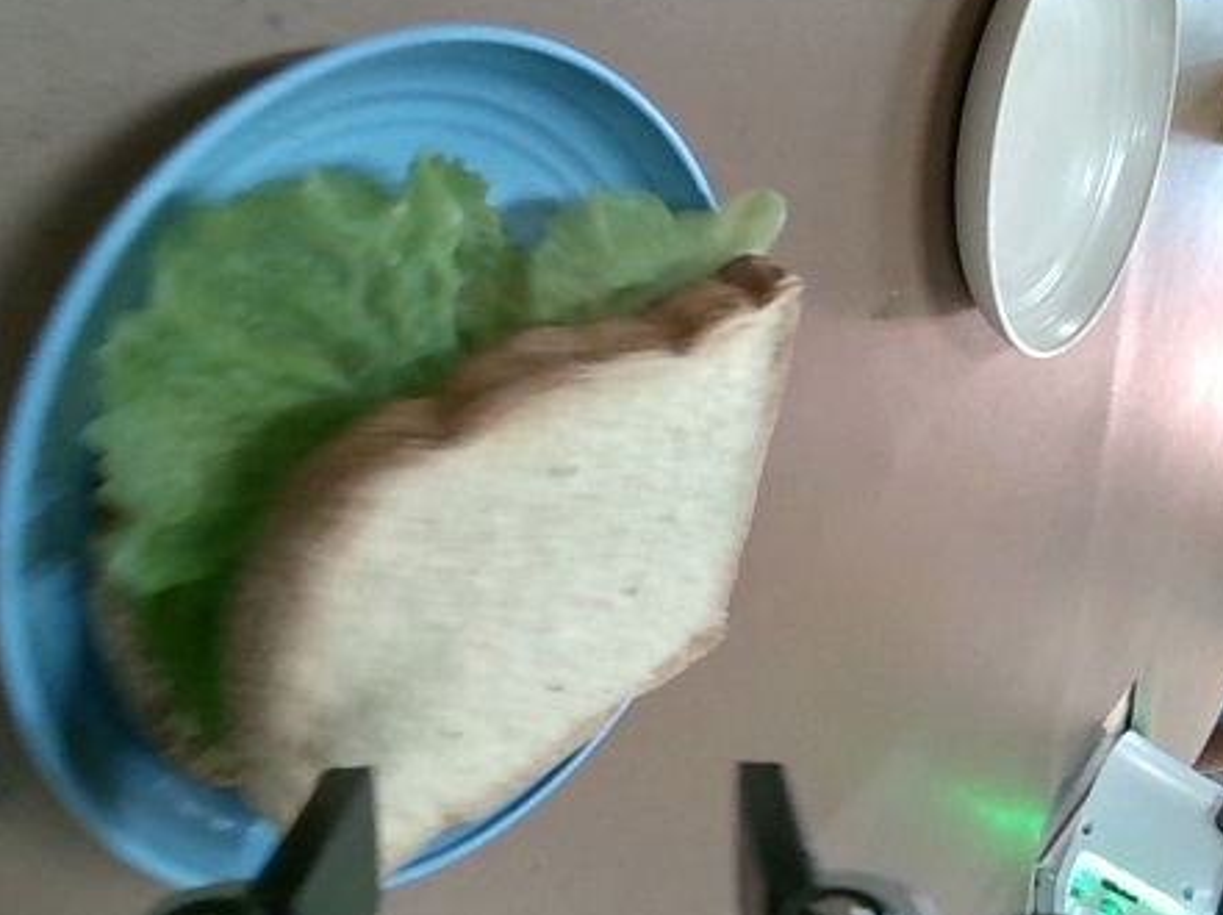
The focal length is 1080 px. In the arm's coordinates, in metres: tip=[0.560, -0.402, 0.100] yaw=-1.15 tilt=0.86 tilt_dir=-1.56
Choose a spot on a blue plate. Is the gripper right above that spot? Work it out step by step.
Blue plate: pixel (51, 569)
Where the gripper would land: (367, 686)
Error right in the picture ≈ -0.033 m
Error up in the picture ≈ 0.021 m
Picture right, in the arm's axes = (cos(yaw), sin(yaw)) = (cos(-1.15), sin(-1.15)) = (0.408, -0.913)
Picture up, in the arm's axes = (-sin(yaw), cos(yaw)) = (0.913, 0.408)
Move = error right × picture right + error up × picture up = -0.033 × (0.408, -0.913) + 0.021 × (0.913, 0.408) = (0.006, 0.039) m
Target = tip + move = (0.560, -0.402) + (0.006, 0.039) = (0.566, -0.363) m
Distance to move = √(0.006² + 0.039²) = 0.039 m
Lined up (within 0.02 m)? 0.039 ≥ 0.02, so no
